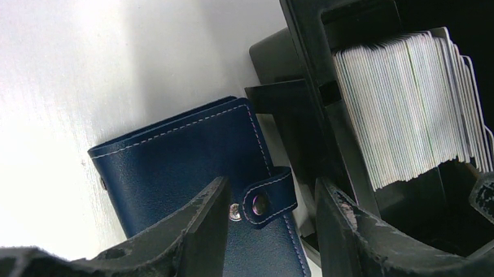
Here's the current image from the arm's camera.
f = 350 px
**Tell me if the tool tip is pointed at the wallet near (159, 163) with no more than 3.6cm of miss. (yes/no)**
no

**Please estimate how far the wallet near (159, 163) lies ahead of the gripper tips along its pointing axis.**
Still 1.1cm.

